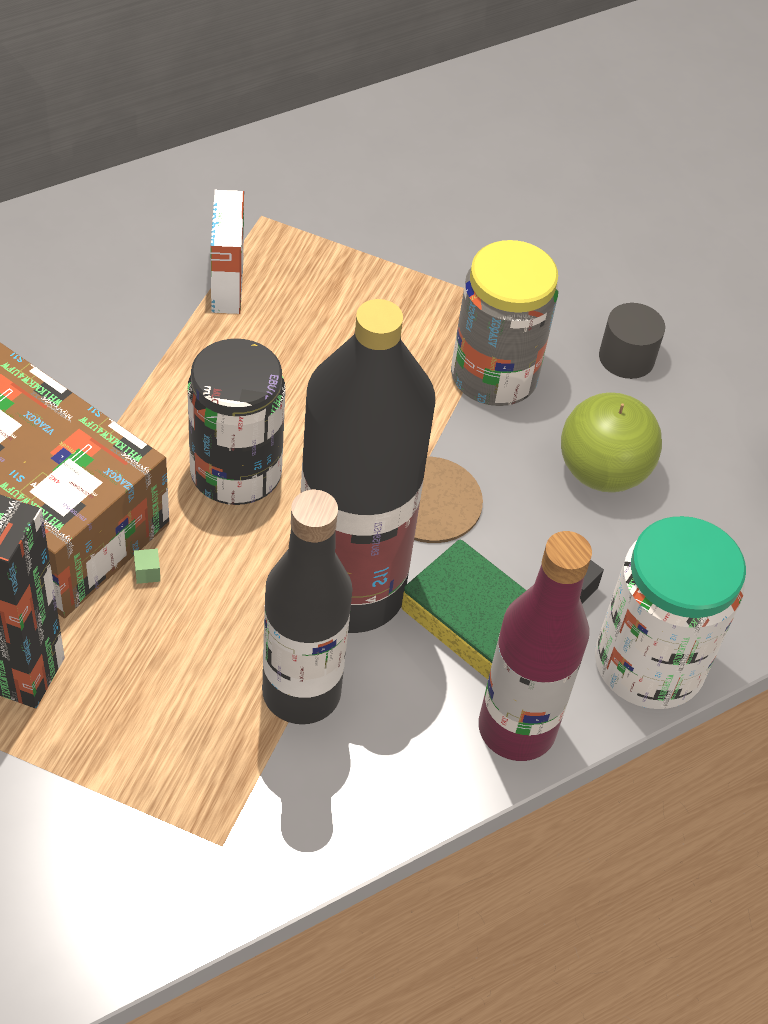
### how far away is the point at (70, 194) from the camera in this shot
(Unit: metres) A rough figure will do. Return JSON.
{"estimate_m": 1.5}

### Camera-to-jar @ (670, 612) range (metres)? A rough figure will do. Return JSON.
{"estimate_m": 1.1}

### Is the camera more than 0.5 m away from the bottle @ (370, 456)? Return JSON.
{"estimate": true}

